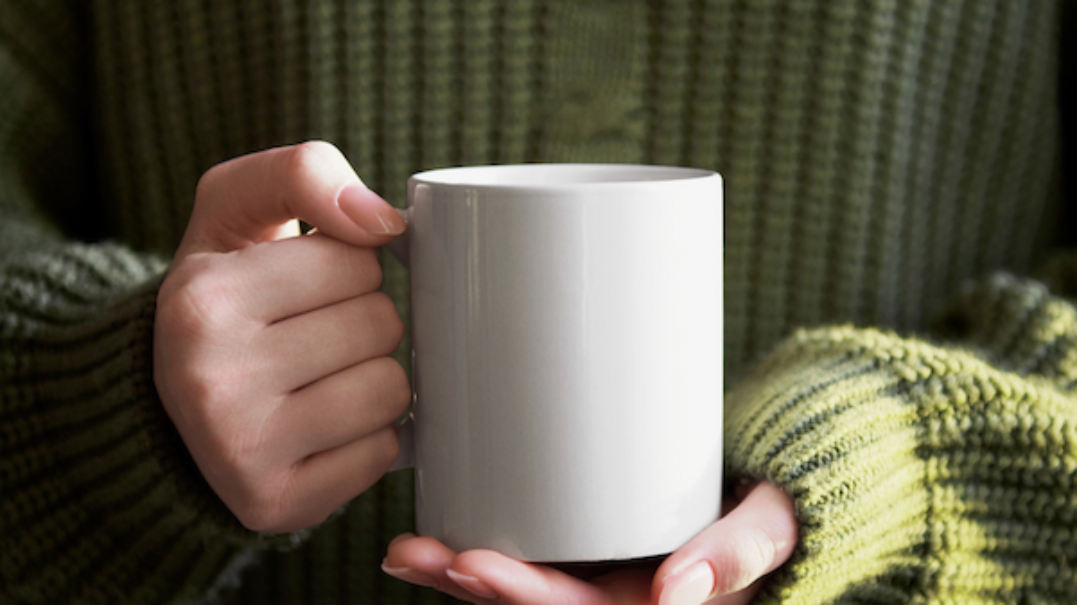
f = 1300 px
Question: How wide is the white ceramic mug near <564, 358>, so I know how far to open the claw in cm?
Answer: About 7.7 centimetres across.

